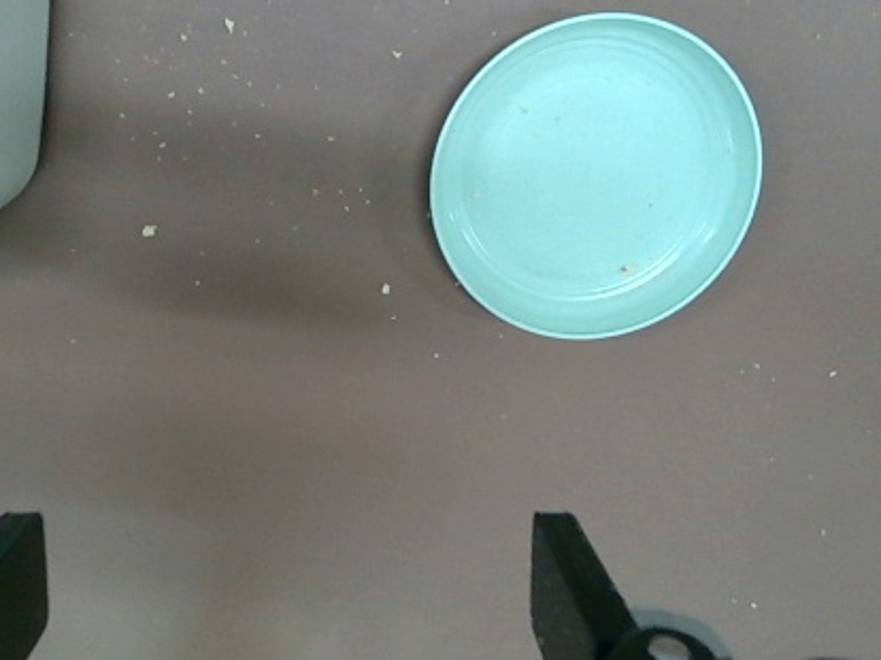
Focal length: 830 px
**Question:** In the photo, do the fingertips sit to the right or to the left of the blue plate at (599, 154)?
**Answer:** left

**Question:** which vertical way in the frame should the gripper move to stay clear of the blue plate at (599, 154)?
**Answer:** down

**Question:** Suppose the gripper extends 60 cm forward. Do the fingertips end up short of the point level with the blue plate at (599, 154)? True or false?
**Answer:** False

